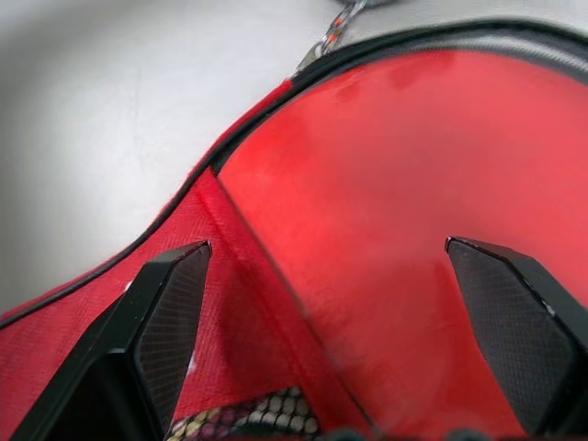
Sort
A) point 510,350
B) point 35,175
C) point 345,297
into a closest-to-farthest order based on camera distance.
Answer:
point 510,350 < point 345,297 < point 35,175

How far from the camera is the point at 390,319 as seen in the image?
0.341 feet

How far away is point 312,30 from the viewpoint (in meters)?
0.195

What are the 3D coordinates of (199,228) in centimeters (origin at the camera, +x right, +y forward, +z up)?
(-3.1, 12.6, -0.3)

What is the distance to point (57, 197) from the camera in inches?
6.66

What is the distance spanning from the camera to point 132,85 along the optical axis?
0.196 meters

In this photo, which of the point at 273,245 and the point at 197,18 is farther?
the point at 197,18

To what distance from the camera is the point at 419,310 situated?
103mm

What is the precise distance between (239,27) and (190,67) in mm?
38

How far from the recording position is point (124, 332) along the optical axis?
2.44 inches

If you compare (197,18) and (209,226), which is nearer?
(209,226)

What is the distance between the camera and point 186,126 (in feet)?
0.584

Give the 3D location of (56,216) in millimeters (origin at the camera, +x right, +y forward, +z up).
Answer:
(-107, 165, 2)

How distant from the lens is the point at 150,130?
180 millimetres

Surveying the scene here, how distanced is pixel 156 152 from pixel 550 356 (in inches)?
6.52

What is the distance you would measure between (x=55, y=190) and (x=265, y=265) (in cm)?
12.0

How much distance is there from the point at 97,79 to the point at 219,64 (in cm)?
7.0

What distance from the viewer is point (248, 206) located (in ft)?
0.424

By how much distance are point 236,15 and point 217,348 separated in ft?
0.623

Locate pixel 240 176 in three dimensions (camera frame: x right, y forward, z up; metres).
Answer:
(-0.018, 0.134, 0.016)

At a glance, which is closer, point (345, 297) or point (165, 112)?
point (345, 297)

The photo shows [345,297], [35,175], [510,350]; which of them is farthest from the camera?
[35,175]
